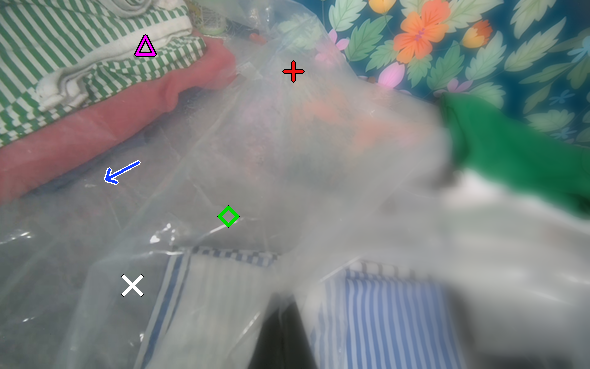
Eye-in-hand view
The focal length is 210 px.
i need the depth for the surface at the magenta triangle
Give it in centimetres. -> ~22.7 cm
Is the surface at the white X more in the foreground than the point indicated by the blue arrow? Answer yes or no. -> yes
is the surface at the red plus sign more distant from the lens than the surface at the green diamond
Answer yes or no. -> yes
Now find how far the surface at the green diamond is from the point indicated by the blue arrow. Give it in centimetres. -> ~12.2 cm
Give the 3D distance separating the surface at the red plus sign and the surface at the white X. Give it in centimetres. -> ~33.5 cm
